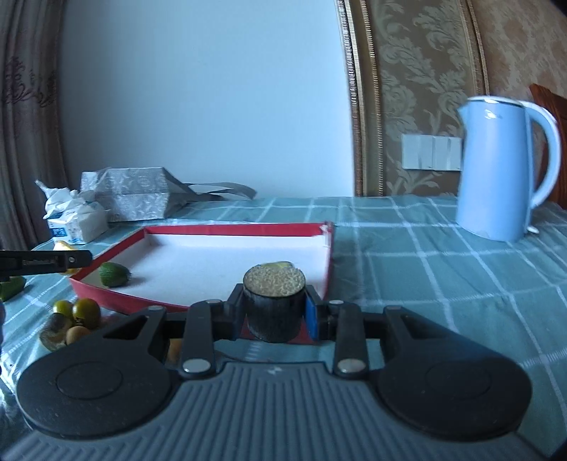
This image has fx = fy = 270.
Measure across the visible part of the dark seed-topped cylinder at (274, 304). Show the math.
True span ≈ 4.1 cm
Endpoints: (274, 262), (274, 342)
Span in the image = 342 − 262 = 80 px
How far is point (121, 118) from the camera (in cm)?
81.6
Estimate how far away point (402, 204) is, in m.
0.508
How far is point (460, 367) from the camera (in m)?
0.046
